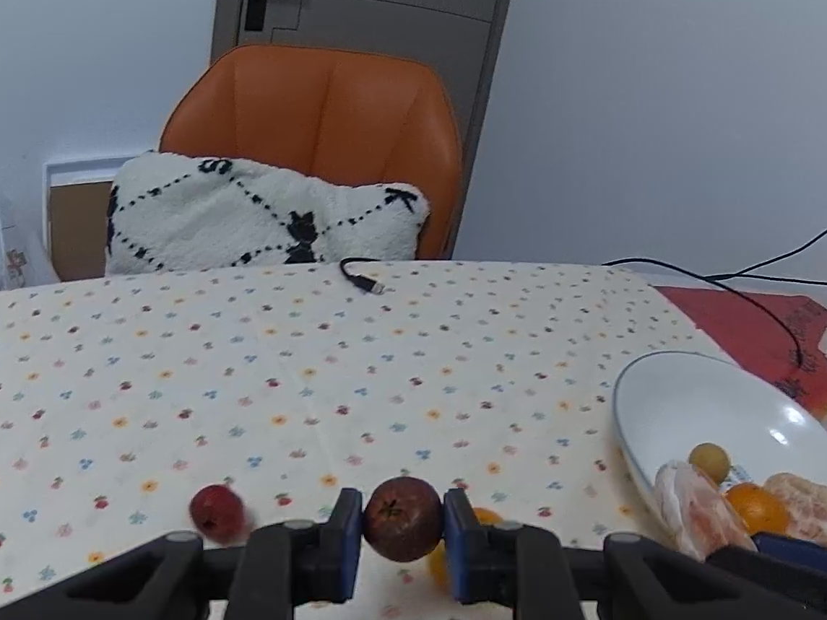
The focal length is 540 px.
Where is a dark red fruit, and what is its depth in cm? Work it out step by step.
Pixel: (401, 516)
Edge pixels: (403, 476), (403, 562)
Apparent size = 562 − 476 = 86 px
Real size ≈ 2.5 cm
Distance from the camera = focal length × real size ÷ apparent size = 540 × 2.5 ÷ 86 = 15.7 cm
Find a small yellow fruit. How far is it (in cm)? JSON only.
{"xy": [710, 457], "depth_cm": 28.5}
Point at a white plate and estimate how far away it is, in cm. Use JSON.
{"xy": [674, 402], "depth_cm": 34.0}
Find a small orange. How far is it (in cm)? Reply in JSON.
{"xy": [763, 512], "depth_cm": 23.4}
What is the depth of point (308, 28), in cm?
131.2
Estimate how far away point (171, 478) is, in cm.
24.5
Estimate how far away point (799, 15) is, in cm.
62.3
